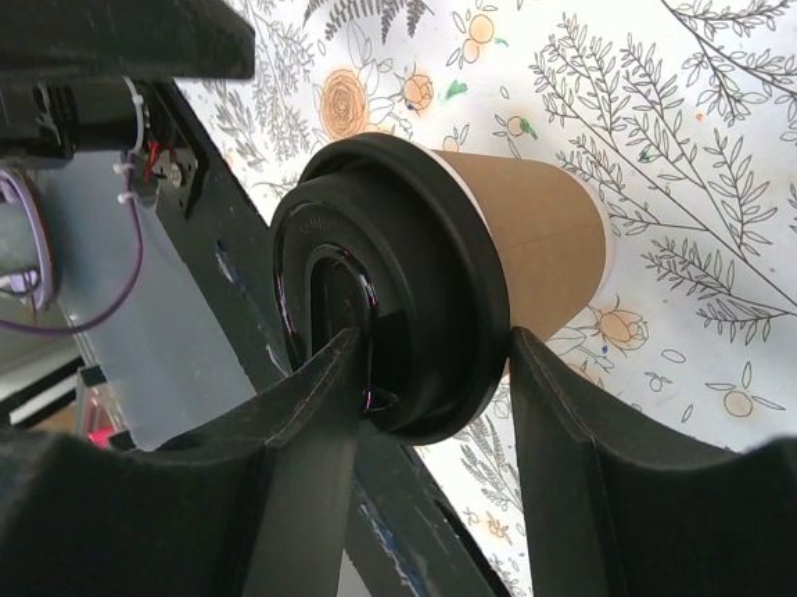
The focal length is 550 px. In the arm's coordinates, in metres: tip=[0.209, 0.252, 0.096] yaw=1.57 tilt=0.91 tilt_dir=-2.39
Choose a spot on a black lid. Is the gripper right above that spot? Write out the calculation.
Black lid: pixel (386, 251)
Spot straight below the gripper: (438, 340)
Error right in the image ≈ 0.003 m
Error up in the image ≈ 0.029 m
Image right, in the arm's axes = (cos(yaw), sin(yaw)) = (cos(1.57), sin(1.57)) = (0.001, 1.000)
Image up, in the arm's axes = (-sin(yaw), cos(yaw)) = (-1.000, 0.001)
Move = error right × image right + error up × image up = 0.003 × (0.001, 1.000) + 0.029 × (-1.000, 0.001) = (-0.029, 0.003) m
New position = tip + move = (0.209, 0.252) + (-0.029, 0.003) = (0.180, 0.255) m
Distance to move = √((-0.029)² + 0.003²) = 0.029 m
Lined up (within 0.02 m)? 0.029 ≥ 0.02, so no
